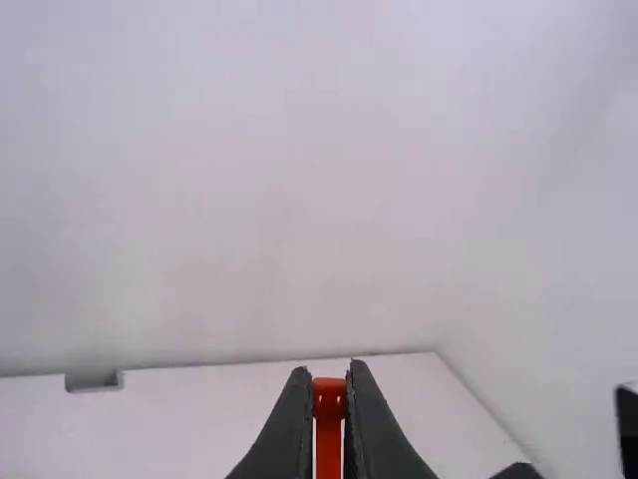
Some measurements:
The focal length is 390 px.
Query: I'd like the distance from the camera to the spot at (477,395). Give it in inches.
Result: I'd estimate 36.9 in.
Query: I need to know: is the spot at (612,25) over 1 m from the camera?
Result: No
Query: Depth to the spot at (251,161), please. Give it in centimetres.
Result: Around 47.4 cm.
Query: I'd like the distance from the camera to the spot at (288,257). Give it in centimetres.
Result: 59.3 cm or so.
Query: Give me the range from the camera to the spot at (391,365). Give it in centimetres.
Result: 87.2 cm or so.
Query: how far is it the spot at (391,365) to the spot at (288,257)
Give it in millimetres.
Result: Somewhere around 427 mm.
